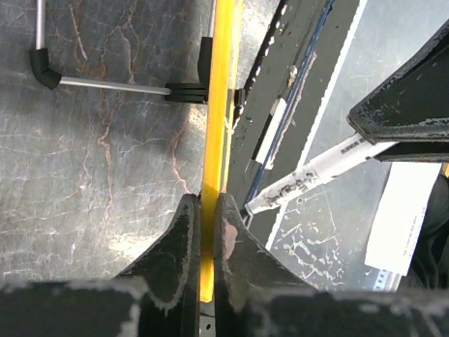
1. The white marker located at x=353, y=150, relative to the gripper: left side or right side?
For alignment with the white marker located at x=353, y=150, the direction of travel is right.
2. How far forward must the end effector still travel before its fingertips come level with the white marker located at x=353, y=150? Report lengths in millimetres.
Projected onto the approach axis, the distance from the fingertips to the white marker located at x=353, y=150 comes to 10 mm.
